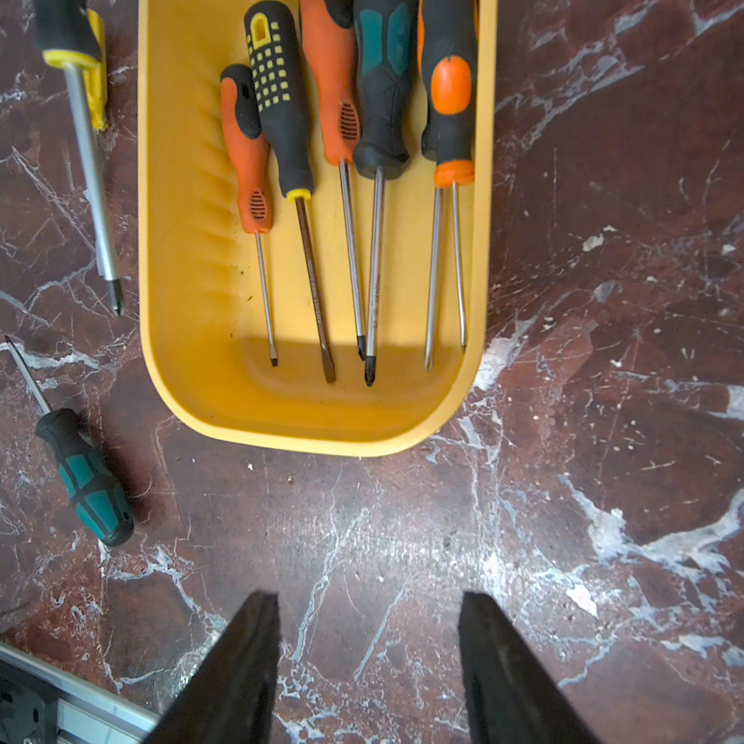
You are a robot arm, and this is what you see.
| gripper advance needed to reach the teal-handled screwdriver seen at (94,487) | 158 millimeters |
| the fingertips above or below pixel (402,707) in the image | above |
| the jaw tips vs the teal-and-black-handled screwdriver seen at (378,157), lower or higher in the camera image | lower |
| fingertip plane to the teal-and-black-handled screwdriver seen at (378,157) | 163 millimeters |
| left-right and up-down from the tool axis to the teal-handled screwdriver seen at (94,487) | 183 millimeters left, 109 millimeters down |
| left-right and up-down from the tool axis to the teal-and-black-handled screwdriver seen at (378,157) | 4 millimeters right, 78 millimeters up |
